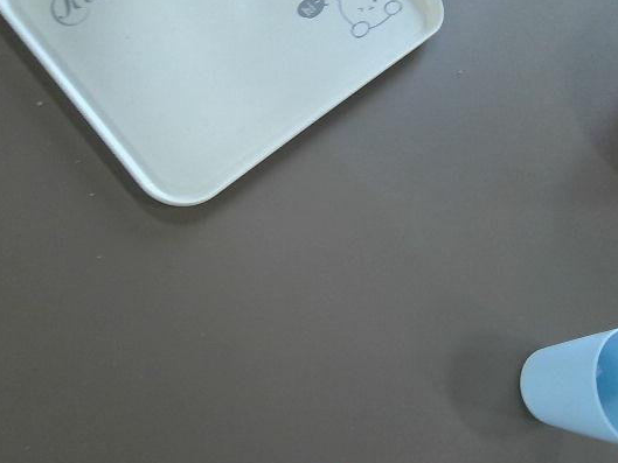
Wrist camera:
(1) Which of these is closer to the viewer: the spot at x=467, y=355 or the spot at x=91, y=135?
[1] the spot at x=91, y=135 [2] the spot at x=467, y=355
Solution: [1]
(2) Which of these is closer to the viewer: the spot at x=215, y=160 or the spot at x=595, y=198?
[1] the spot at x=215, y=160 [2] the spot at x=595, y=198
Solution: [1]
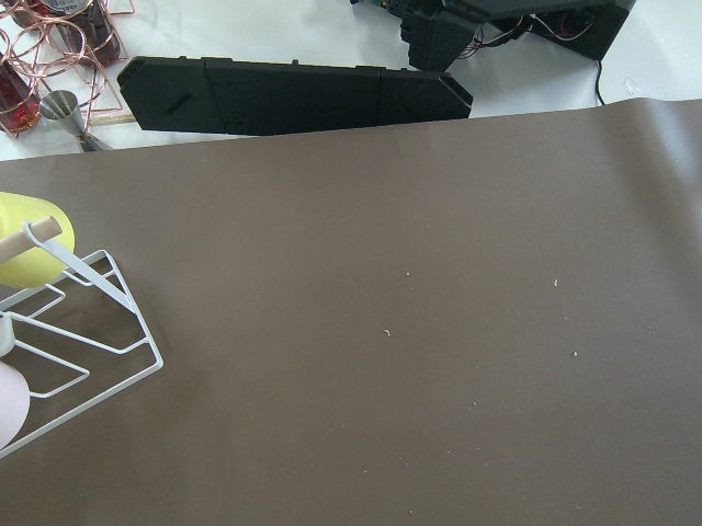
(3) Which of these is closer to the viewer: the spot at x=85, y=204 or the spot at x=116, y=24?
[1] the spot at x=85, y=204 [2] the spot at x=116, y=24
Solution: [1]
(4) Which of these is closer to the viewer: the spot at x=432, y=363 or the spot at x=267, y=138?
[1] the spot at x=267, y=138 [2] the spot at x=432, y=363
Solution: [2]
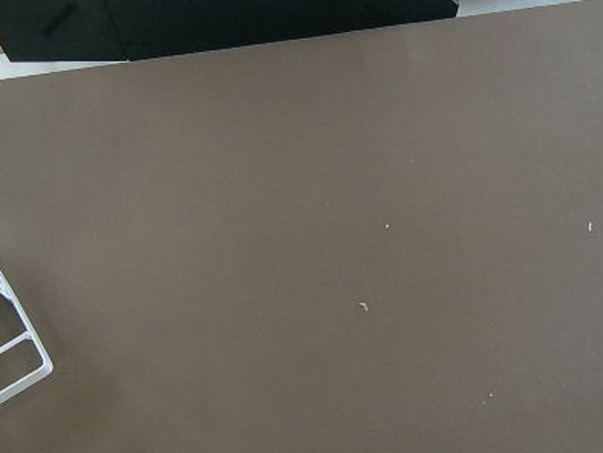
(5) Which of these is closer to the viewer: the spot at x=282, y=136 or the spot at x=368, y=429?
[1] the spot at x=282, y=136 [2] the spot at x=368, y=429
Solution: [2]
